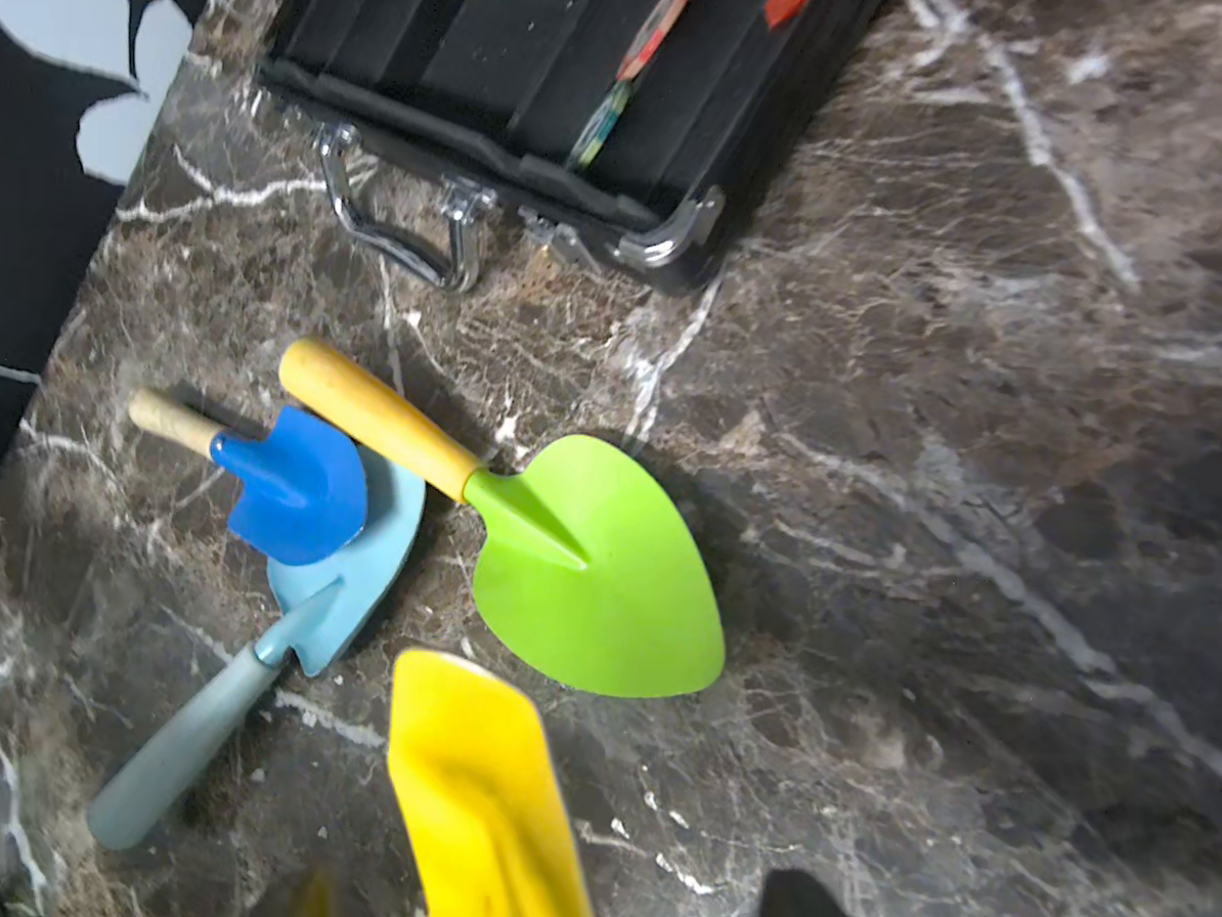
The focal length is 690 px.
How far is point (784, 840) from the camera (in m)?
0.182
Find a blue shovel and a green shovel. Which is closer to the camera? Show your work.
Blue shovel: at (330, 596), depth ≈ 28.0 cm
Green shovel: at (595, 596), depth ≈ 22.4 cm
Comparison: 22.4 < 28.0
Closer to the camera: green shovel
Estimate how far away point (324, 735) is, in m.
0.278
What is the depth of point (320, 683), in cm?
28.7
